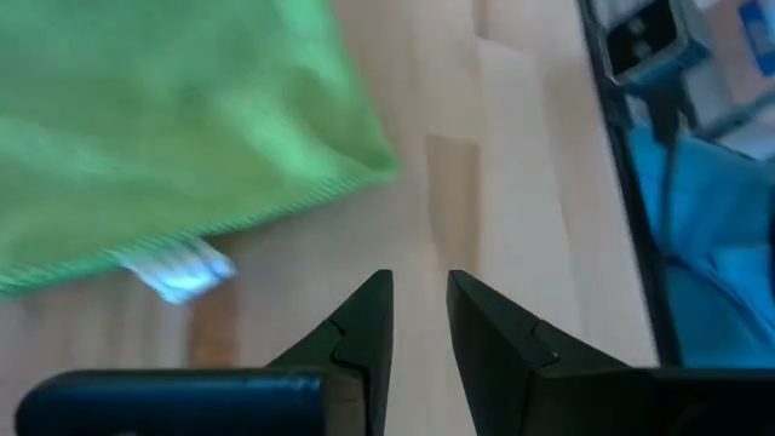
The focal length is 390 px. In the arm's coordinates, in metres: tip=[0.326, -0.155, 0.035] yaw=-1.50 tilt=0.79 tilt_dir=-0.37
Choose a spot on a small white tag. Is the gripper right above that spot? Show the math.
Small white tag: at (179, 267)
Where the gripper would land: (368, 309)
Gap right in the image ~ -0.066 m
Gap up in the image ~ 0.010 m
Image right, in the arm's axes = (cos(yaw), sin(yaw)) = (cos(-1.50), sin(-1.50)) = (0.071, -0.997)
Image up, in the arm's axes = (-sin(yaw), cos(yaw)) = (0.997, 0.071)
Move = gap right * image right + gap up * image up = -0.066 * (0.071, -0.997) + 0.010 * (0.997, 0.071) = (0.005, 0.067) m
Goal = tip + move = (0.326, -0.155) + (0.005, 0.067) = (0.331, -0.088) m
Distance to move = sqrt(0.005**2 + 0.067**2) = 0.067 m
Lined up (within 0.02 m)? 0.067 >= 0.02, so no
